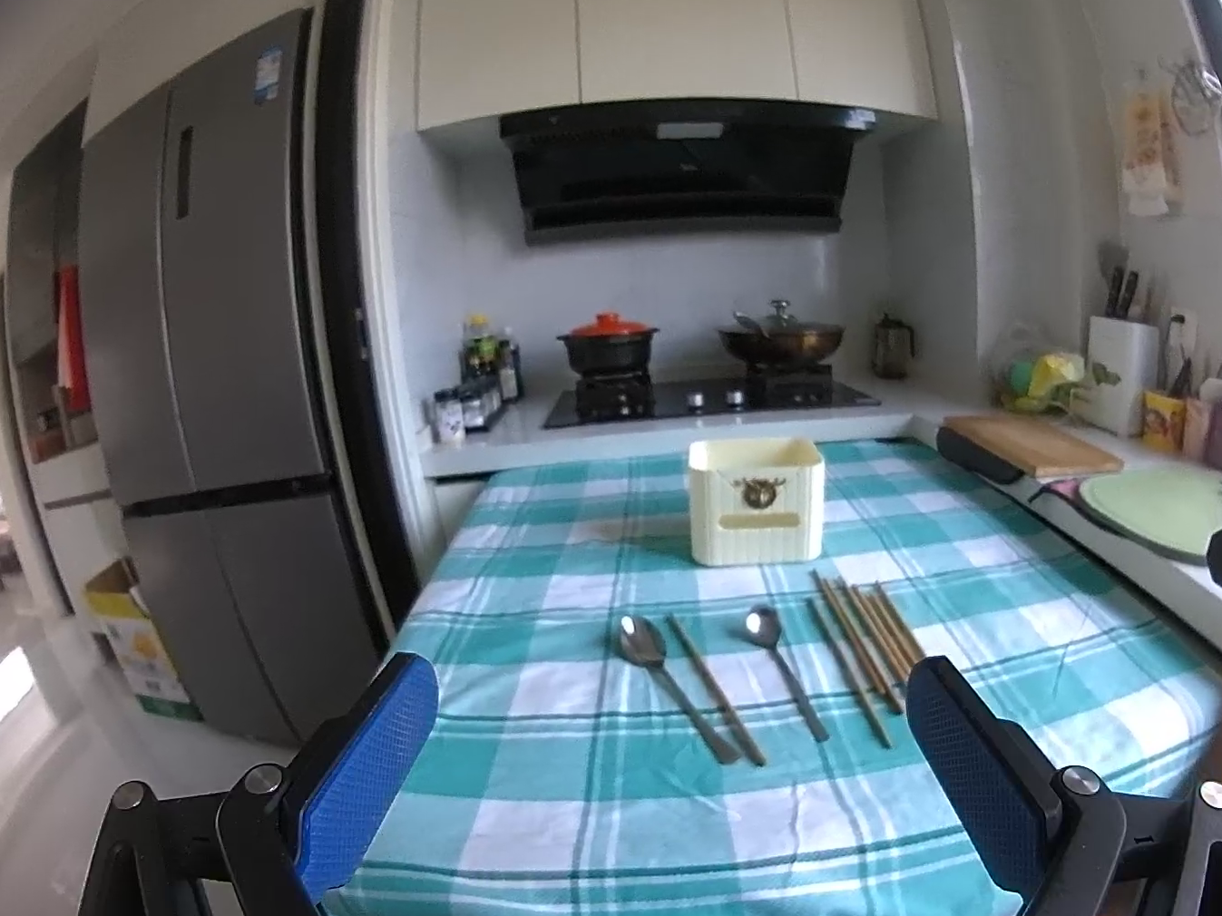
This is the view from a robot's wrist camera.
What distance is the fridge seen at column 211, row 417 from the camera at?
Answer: about 0.916 m
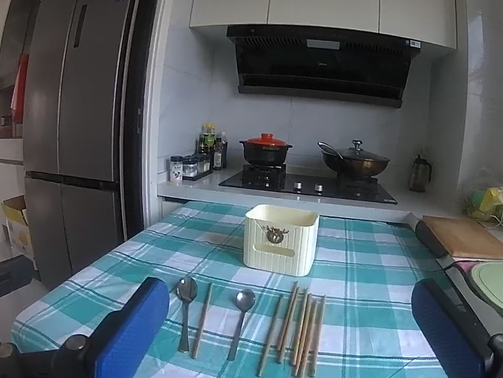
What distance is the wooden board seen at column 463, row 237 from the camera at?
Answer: about 0.742 m
